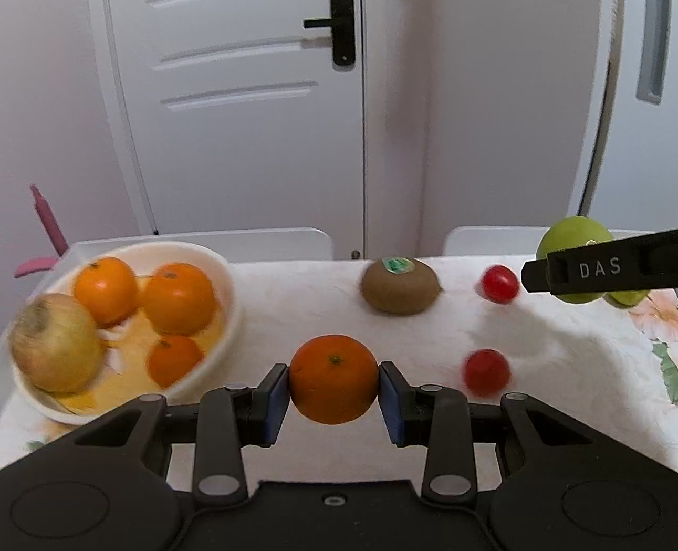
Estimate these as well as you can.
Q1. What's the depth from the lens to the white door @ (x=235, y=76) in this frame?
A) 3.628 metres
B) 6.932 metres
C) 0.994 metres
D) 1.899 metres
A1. C

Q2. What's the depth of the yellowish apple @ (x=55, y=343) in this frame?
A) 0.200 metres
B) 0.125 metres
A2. A

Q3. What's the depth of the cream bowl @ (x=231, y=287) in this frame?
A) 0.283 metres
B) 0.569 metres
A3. A

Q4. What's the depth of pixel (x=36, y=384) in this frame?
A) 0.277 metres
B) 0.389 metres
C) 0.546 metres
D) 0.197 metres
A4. D

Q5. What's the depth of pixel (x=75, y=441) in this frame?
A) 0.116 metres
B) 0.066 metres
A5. B

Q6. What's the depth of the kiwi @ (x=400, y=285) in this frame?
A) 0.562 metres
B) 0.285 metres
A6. B

